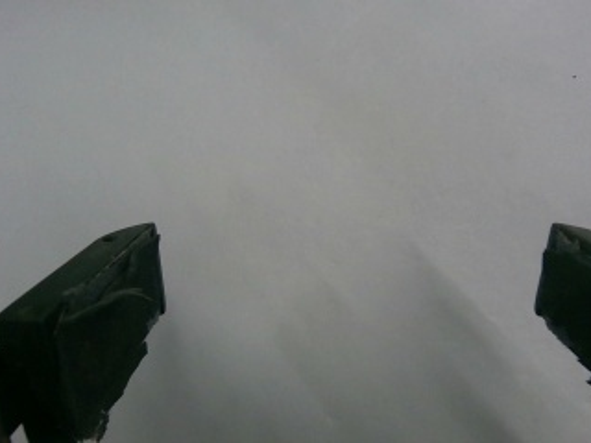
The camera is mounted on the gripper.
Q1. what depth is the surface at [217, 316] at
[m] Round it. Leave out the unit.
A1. 0.13

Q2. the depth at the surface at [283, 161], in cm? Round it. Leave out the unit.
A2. 15

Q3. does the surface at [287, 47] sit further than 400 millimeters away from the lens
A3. no

